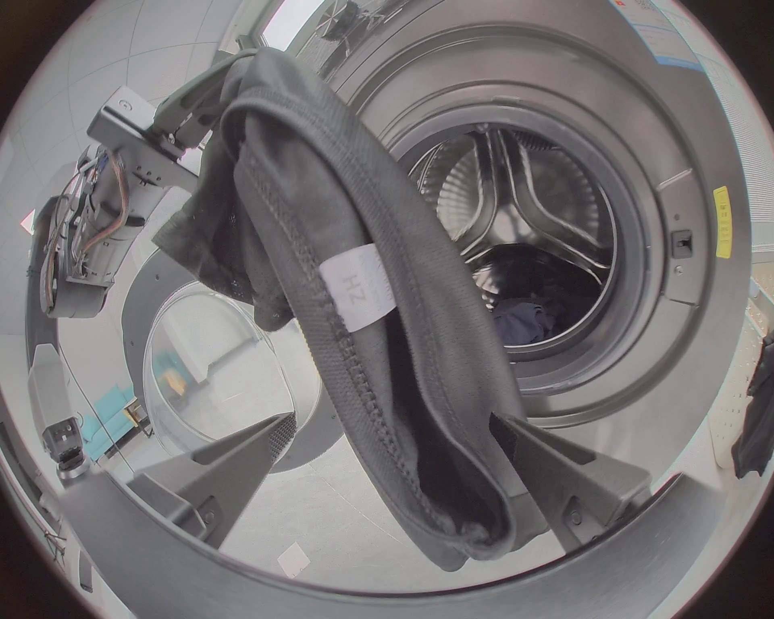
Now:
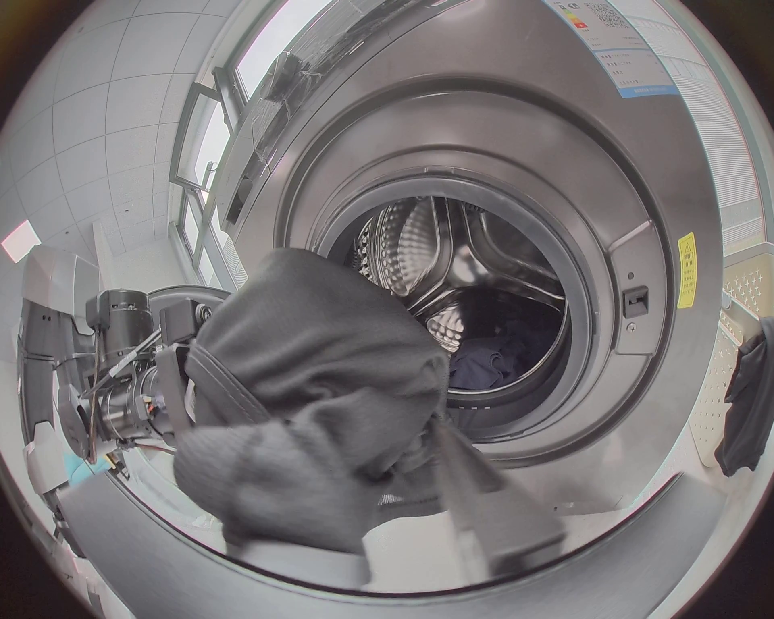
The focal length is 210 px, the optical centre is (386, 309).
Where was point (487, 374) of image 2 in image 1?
[527, 330]
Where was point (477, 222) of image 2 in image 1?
[523, 177]
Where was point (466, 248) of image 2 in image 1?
[509, 206]
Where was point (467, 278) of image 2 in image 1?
[507, 237]
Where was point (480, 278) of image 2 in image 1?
[521, 237]
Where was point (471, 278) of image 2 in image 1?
[511, 238]
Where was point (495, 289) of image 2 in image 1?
[537, 249]
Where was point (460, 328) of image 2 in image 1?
[495, 290]
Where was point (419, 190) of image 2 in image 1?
[485, 116]
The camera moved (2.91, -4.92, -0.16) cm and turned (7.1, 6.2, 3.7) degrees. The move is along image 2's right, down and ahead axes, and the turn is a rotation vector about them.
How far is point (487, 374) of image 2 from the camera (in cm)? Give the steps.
Same point in image 1: (527, 330)
Lens distortion: too large to triangulate
Depth by eye ≈ 31.0 cm
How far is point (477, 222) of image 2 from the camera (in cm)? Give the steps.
Same point in image 1: (523, 177)
Lens distortion: too large to triangulate
Depth by eye ≈ 37.6 cm
